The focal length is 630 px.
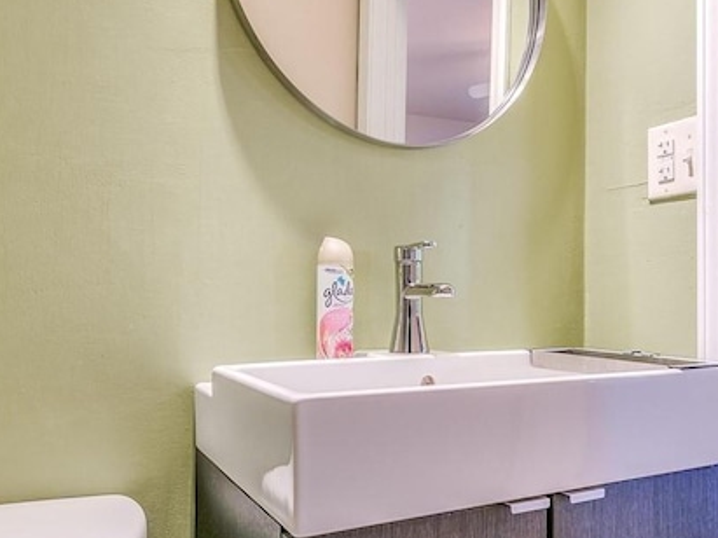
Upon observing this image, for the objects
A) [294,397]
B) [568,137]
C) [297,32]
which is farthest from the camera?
[568,137]

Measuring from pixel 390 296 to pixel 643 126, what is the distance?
0.54m

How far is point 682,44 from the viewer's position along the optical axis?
3.29 ft

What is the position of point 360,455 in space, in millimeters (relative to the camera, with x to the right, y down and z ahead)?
(2, 172, 578)

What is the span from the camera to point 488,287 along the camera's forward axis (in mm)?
1099

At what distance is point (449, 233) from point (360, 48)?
1.11 ft

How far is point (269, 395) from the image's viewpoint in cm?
60

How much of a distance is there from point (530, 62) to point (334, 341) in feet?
2.09

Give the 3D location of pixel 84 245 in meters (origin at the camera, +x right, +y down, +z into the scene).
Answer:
(-0.35, -0.03, 0.85)

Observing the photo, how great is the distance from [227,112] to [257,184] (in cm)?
11

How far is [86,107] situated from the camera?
0.86 metres

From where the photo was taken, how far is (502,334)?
1.11 meters

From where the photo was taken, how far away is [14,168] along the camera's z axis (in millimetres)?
819

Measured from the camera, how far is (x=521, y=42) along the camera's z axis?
45.2 inches

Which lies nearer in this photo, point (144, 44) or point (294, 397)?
point (294, 397)

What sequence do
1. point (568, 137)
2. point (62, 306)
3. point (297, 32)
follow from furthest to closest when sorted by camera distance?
point (568, 137)
point (297, 32)
point (62, 306)

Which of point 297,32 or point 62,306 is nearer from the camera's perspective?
point 62,306

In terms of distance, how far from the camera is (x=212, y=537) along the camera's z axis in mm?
818

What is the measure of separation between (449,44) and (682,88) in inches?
15.5

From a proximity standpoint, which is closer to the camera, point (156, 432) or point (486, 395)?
point (486, 395)

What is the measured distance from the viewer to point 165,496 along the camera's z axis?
2.88 feet

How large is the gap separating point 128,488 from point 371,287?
0.45 meters

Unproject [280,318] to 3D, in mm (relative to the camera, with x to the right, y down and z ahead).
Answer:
(-116, 75, 950)
